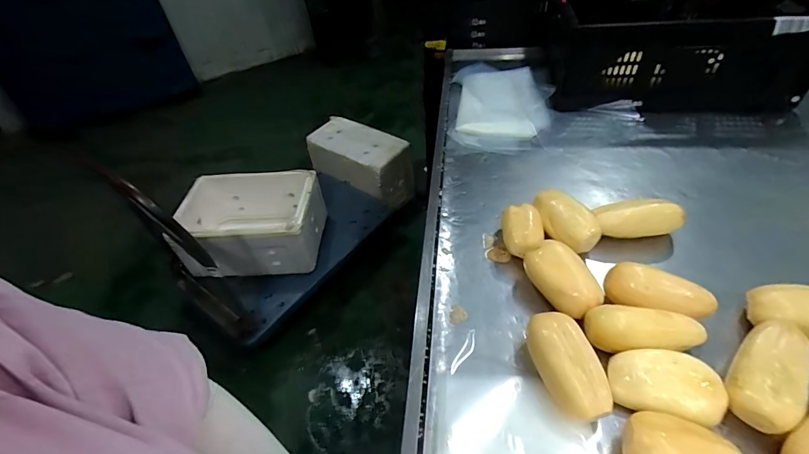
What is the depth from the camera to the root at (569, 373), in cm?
53.8
